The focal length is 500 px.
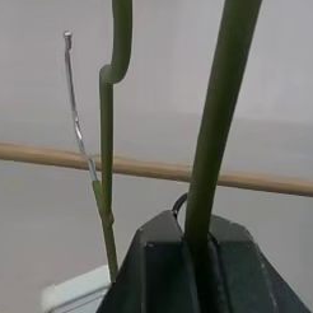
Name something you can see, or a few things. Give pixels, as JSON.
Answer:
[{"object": "wire", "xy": [233, 60]}]

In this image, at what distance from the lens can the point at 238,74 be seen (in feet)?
0.215

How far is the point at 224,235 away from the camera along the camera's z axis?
3.06 inches

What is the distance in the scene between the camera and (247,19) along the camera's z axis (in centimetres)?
6.3

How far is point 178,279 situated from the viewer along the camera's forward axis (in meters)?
0.069

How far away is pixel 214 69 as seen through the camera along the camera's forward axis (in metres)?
0.067

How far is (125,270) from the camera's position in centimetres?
7.5

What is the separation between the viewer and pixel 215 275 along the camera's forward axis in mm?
69
